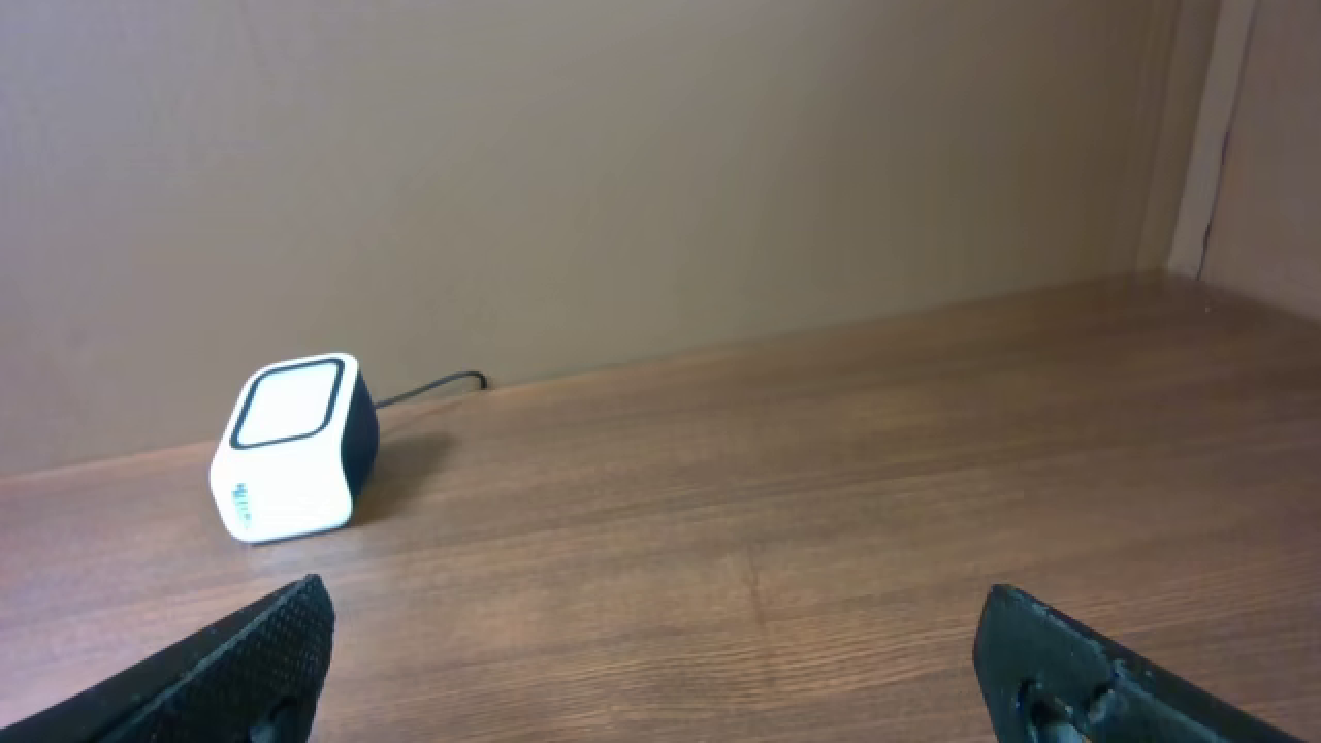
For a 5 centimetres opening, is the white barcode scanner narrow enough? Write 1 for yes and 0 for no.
0

